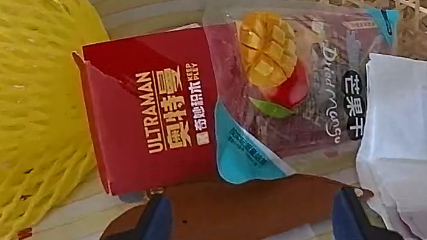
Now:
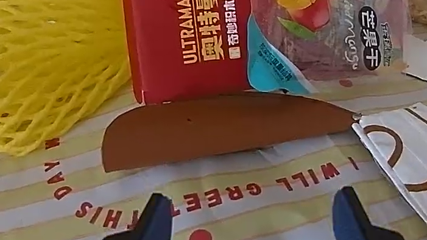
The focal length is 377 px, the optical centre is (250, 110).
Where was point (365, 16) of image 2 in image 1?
[349, 82]
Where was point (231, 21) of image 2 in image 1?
[197, 105]
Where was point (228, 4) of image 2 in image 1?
[194, 86]
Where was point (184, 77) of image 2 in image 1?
[150, 168]
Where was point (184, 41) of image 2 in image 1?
[148, 129]
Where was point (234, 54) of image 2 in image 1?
[203, 140]
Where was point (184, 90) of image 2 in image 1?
[152, 181]
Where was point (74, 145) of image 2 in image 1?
[46, 238]
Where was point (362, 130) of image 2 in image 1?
hidden
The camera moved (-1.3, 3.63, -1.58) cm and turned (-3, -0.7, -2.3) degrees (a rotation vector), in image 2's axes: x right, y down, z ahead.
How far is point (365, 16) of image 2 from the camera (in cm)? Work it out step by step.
Same point in image 1: (349, 82)
Lens distortion: too large to triangulate
Estimated depth ≈ 23.9 cm
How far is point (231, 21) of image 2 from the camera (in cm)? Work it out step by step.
Same point in image 1: (197, 105)
Lens distortion: small
Corrected for the turn = (197, 105) rotated by (3, 0.7, 2.3) degrees = (202, 83)
Parallax in y = 83 − 21 = 62 px
Pixels from centre = 83 − 110 = -27 px
Depth = (focal length × move down − pixels from centre × move ahead) / parallax = (377 × 3.63 − (-27) × (-1.58)) / 62 = (1368.51 − 42.66) / 62 = 1325.85 / 62 = 21.4 cm
